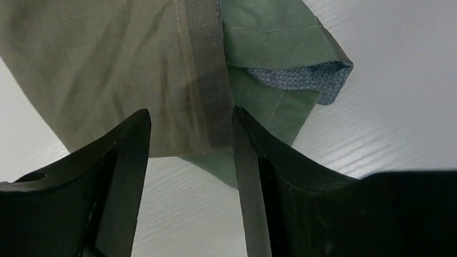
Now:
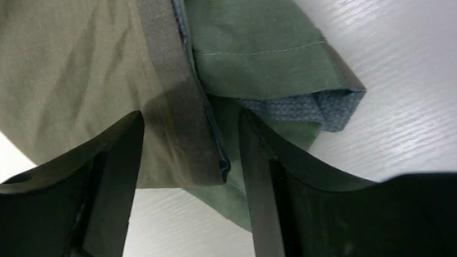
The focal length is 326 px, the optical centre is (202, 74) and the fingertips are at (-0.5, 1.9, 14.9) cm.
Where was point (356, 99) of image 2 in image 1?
[345, 74]
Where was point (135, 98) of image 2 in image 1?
[164, 67]
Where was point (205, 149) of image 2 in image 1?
[226, 112]
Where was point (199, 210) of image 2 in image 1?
[205, 183]
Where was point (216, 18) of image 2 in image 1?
[238, 1]
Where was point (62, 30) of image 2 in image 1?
[101, 5]
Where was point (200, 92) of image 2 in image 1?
[226, 58]
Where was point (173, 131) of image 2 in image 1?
[197, 95]
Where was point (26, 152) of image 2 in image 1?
[50, 119]
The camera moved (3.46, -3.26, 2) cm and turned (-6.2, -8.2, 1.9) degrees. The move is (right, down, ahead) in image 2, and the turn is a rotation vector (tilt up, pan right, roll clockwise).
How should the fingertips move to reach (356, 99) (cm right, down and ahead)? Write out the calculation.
Same point in image 1: (345, 74)
Lens distortion: small
Without the rotation = (345, 74) rotated by (6.2, 8.2, -1.9) degrees = (405, 31)
Shift in y = 31 − 99 = -68 px
Pixels from centre = 31 − 74 = -43 px
Depth = (focal length × move down − pixels from centre × move ahead) / shift = (326 × (-3.26) − (-43) × 2) / (-68) = (-1062.76 − (-86)) / (-68) = -976.76 / (-68) = 14.4 cm
Right of the camera = (x − centre x) × depth / focal length = (356 − 202) × 14.4 / 326 = 6.8 cm
Down from the camera = (y − centre y) × depth / focal length = (99 − 74) × 14.4 / 326 = 1.1 cm
Offset = (right, down, depth) − fingertips = (6.8, 1.1, 14.4) − (-0.5, 1.9, 14.9) = (7.3, -0.8, -0.5) cm
Between the fingers? no
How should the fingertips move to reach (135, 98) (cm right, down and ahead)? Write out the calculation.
Same point in image 1: (164, 67)
Lens distortion: small
Without the rotation = (164, 67) rotated by (6.2, 8.2, -1.9) degrees = (210, 32)
Shift in x = 210 − 135 = 75 px
Pixels from centre = 210 − 202 = 8 px
Depth = (focal length × move right − pixels from centre × move ahead) / shift = (326 × 3.46 − 8 × 2) / 75 = (1127.96 − 16) / 75 = 1111.96 / 75 = 14.8 cm
Right of the camera = (x − centre x) × depth / focal length = (135 − 202) × 14.8 / 326 = -3.0 cm
Down from the camera = (y − centre y) × depth / focal length = (98 − 74) × 14.8 / 326 = 1.1 cm
Offset = (right, down, depth) − fingertips = (-3.0, 1.1, 14.8) − (-0.5, 1.9, 14.9) = (-2.5, -0.8, -0.1) cm
Between the fingers? maybe
